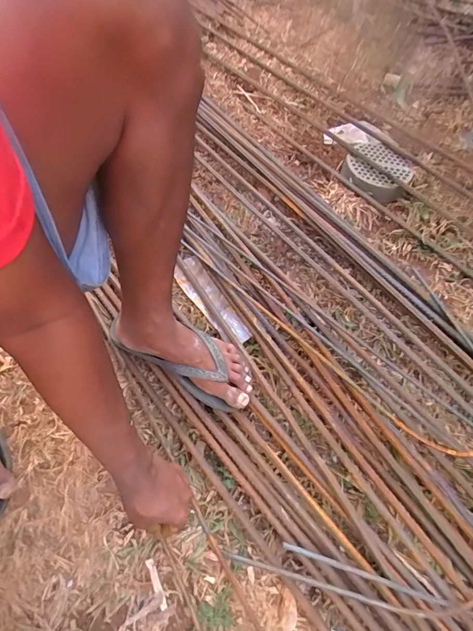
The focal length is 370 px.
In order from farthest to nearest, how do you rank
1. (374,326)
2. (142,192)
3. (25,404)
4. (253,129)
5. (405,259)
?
(253,129), (405,259), (374,326), (25,404), (142,192)

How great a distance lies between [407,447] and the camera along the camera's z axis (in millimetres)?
626

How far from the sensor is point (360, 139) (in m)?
1.052

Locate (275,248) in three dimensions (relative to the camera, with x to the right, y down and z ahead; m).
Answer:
(0.094, -0.163, 0.893)

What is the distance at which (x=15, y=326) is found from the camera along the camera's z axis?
30.6 centimetres

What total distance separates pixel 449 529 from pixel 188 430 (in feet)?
1.471

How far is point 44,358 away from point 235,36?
158.5cm

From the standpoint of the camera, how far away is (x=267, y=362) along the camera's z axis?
71.2 centimetres

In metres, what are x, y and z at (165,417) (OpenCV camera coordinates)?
(-0.124, 0.178, 0.640)

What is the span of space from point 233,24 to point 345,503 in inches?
67.07

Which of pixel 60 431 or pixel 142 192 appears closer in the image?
pixel 142 192

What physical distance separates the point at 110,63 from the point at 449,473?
0.739 metres

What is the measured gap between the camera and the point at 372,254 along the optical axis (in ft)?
2.655

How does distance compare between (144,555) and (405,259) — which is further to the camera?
(405,259)

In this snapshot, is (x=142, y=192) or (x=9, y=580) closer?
(x=142, y=192)

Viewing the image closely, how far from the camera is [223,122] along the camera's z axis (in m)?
1.061

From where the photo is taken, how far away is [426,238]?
86.9 cm

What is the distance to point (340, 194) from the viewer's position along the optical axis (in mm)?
944

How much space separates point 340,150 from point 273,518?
927 mm

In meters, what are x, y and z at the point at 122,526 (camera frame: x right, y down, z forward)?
(-0.181, 0.336, 0.583)

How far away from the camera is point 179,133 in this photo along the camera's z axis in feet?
1.145

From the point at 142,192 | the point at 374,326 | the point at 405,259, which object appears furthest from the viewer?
the point at 405,259

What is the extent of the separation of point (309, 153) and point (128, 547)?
3.291 feet
